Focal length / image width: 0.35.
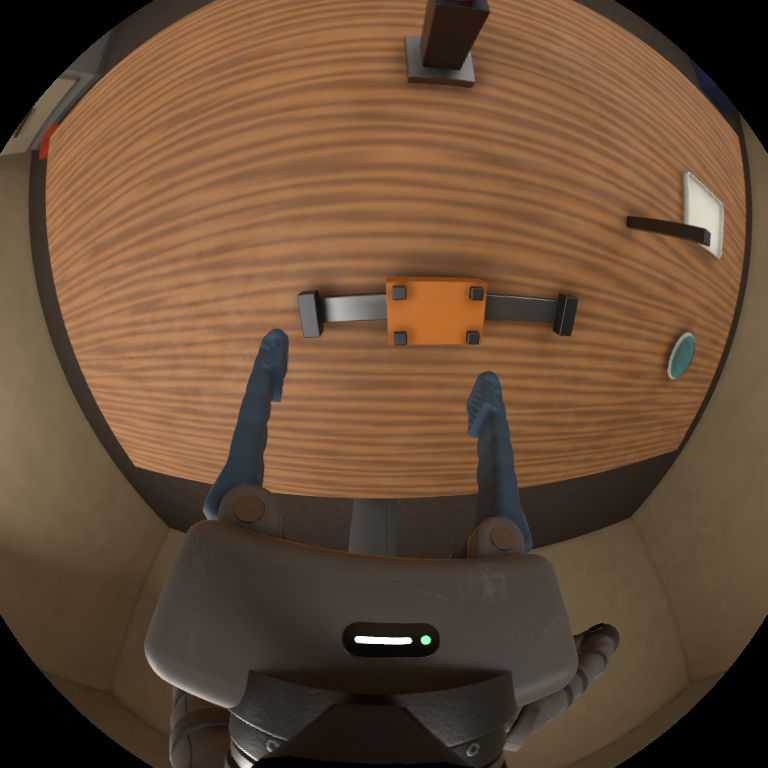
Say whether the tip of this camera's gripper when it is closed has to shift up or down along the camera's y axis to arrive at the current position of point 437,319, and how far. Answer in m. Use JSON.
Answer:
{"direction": "up", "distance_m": 0.068}

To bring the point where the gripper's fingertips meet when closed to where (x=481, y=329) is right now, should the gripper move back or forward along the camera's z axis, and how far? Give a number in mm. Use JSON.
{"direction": "forward", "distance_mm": 140}

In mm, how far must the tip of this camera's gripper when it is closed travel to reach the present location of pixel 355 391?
254

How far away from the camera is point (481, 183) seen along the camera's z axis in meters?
0.26

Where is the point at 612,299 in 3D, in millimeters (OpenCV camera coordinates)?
(382, -141, 322)

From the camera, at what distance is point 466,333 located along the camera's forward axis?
1.041 feet

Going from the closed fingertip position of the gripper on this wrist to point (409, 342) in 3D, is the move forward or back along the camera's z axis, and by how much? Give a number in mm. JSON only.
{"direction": "forward", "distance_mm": 153}

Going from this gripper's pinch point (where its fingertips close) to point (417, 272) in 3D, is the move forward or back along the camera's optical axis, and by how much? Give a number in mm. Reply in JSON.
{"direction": "forward", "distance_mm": 151}

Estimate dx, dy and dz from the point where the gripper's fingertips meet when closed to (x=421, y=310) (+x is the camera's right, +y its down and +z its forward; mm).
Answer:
(45, -77, 131)

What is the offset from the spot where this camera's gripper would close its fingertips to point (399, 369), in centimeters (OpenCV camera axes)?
(2.4, -1.2, 22.7)

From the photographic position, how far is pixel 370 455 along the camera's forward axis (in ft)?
1.65

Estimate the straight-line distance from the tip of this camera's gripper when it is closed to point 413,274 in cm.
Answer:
20.6

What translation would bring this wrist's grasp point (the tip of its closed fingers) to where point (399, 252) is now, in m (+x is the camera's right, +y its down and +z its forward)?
(0.021, -0.158, 0.138)

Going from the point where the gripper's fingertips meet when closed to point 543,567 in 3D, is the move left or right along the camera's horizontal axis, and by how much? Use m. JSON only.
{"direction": "right", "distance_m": 0.043}

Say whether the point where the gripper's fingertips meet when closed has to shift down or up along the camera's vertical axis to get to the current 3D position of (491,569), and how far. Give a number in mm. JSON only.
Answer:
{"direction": "down", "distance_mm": 55}

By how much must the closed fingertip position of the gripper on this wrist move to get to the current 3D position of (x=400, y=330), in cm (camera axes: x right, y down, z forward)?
(2.1, -5.5, 14.5)

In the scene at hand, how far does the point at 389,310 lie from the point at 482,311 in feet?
0.37

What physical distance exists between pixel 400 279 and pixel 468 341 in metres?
0.11

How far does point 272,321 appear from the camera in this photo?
1.199ft

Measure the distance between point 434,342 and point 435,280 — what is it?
0.252 ft
